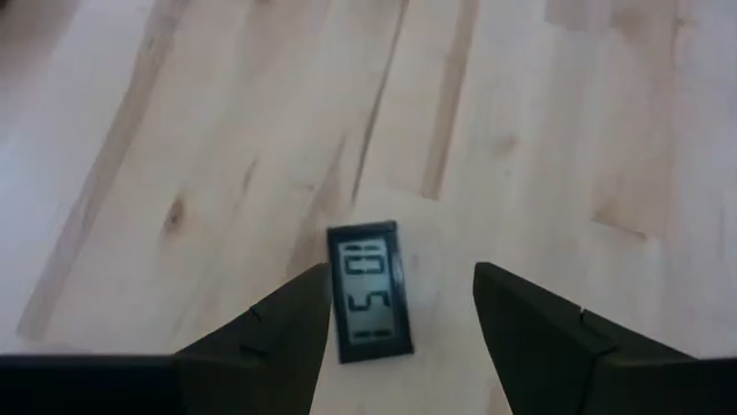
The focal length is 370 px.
State the gripper-frame displacement from the fingertips to the grey number display.
0.4 inches to the left, 1.5 inches down and 2.0 inches forward

